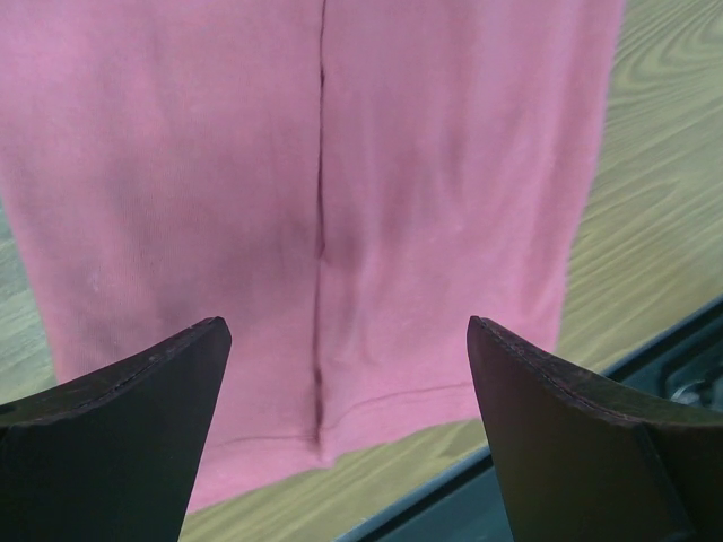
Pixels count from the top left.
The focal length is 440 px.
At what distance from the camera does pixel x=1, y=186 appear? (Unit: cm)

Around 14.2cm.

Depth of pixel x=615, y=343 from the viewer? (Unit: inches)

Around 11.7in.

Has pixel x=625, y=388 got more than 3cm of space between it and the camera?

Yes.

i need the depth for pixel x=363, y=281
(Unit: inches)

Around 8.1in.

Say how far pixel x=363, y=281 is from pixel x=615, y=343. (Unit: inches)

Around 7.8in.

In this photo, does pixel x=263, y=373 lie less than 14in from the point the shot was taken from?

Yes.

